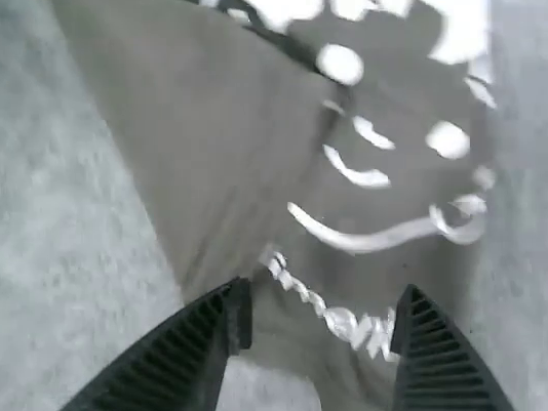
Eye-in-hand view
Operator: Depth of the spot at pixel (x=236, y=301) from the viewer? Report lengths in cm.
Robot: 12.2 centimetres
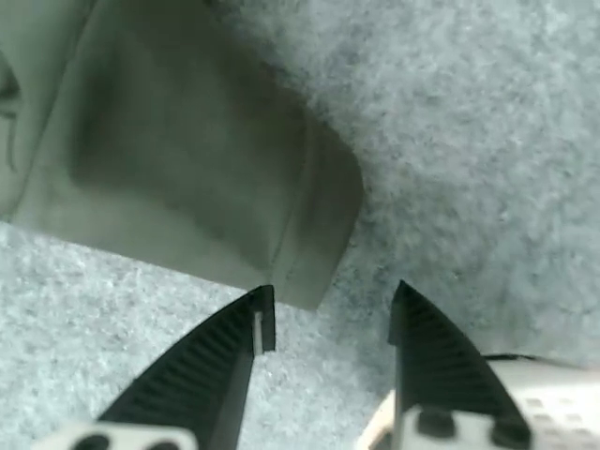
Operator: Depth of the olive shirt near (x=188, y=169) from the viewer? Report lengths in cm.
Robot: 13.0 centimetres
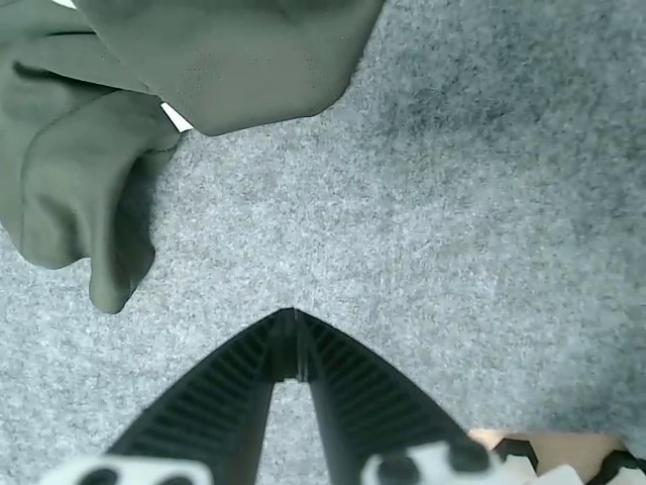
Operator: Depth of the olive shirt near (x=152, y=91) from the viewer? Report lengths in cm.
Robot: 16.7 centimetres
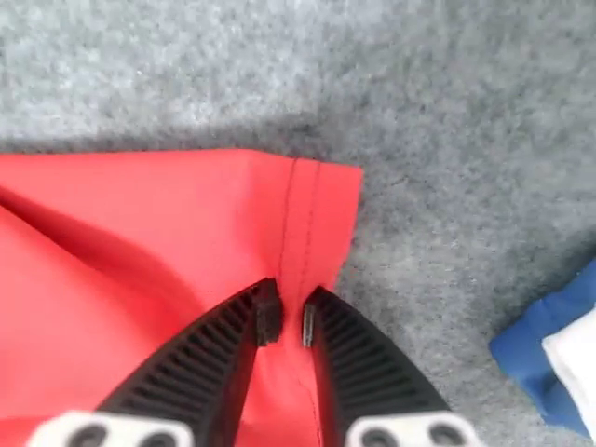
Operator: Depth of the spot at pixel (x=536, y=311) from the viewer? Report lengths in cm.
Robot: 13.9 centimetres
